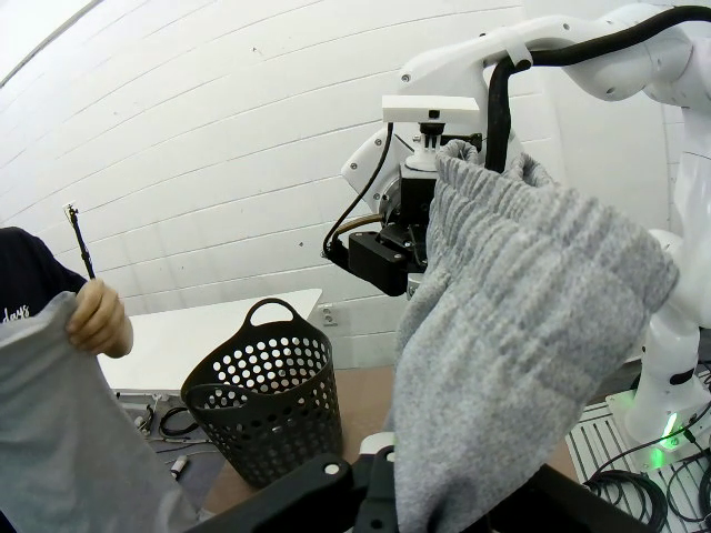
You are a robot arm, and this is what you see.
distance from the surface at (364, 126) to the surface at (162, 234) (feet) = 4
the surface at (364, 126) depth estimate (feet) = 5
lens-to-surface at (162, 234) distance (feet) = 6
depth reading for the surface at (164, 109) (feet) = 5
the surface at (198, 106) depth estimate (feet) = 5
the surface at (204, 466) camera range (feet) = 6
